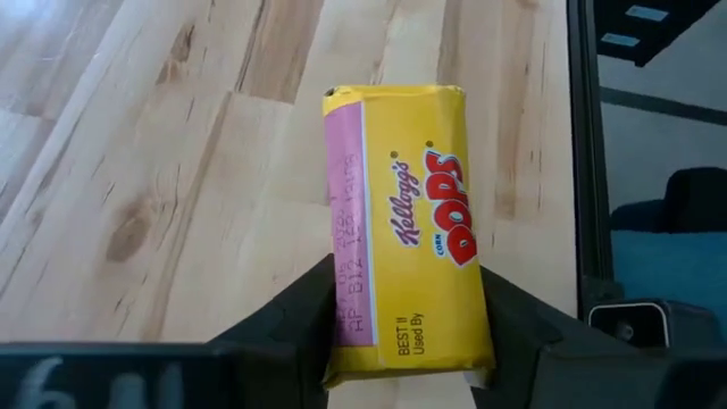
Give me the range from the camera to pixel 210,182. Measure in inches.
About 8.4 inches.
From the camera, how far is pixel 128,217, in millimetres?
About 202 millimetres.
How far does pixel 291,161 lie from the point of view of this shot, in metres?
About 0.221 metres.
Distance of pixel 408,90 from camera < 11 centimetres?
Yes.
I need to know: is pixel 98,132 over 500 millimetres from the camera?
No.
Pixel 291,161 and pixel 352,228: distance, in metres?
About 0.152 metres.
